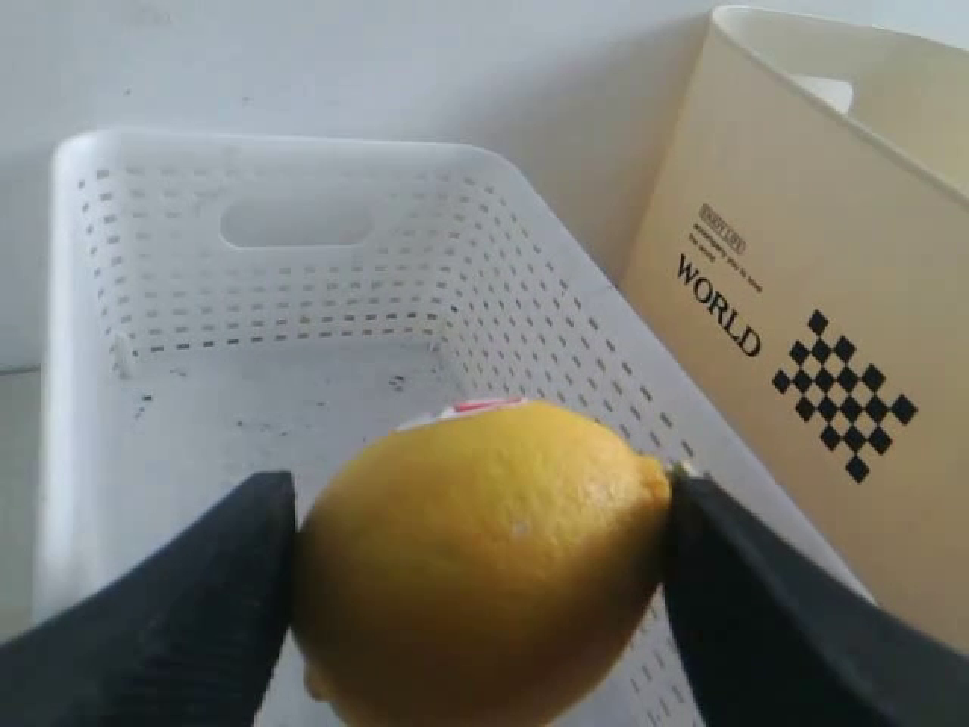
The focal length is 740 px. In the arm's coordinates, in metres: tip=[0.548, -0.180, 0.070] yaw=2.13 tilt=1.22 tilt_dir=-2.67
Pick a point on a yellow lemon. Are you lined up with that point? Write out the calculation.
Yellow lemon: pixel (480, 559)
Going straight down, the gripper lands at: (492, 528)
Gap right in the image ≈ -0.008 m
Gap up in the image ≈ -0.018 m
Image right, in the arm's axes = (cos(yaw), sin(yaw)) = (cos(2.13), sin(2.13)) = (-0.531, 0.848)
Image up, in the arm's axes = (-sin(yaw), cos(yaw)) = (-0.848, -0.531)
Move = gap right × image right + gap up × image up = -0.008 × (-0.531, 0.848) + (-0.018) × (-0.848, -0.531) = (0.020, 0.003) m
Target = tip + move = (0.548, -0.180) + (0.020, 0.003) = (0.568, -0.177) m
Distance to move = √(0.020² + 0.003²) = 0.02022 m
Lined up (within 0.02 m)? 0.02022 ≥ 0.02, so no
